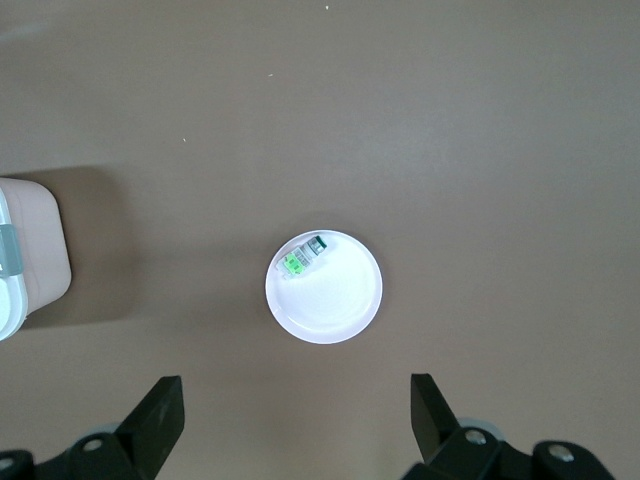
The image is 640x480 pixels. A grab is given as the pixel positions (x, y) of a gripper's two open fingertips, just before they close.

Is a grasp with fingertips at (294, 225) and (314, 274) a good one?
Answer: Yes

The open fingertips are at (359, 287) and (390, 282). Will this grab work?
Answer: Yes

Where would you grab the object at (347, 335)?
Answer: [[296, 230], [310, 271]]

